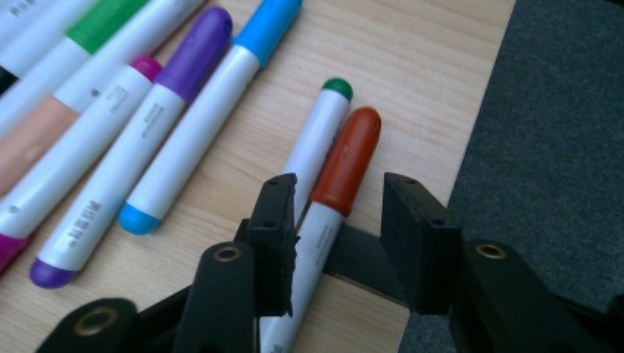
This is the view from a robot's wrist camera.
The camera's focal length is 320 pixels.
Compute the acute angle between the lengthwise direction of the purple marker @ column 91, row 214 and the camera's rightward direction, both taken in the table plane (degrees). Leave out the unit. 63
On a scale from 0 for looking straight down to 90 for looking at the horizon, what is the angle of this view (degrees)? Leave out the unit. 14
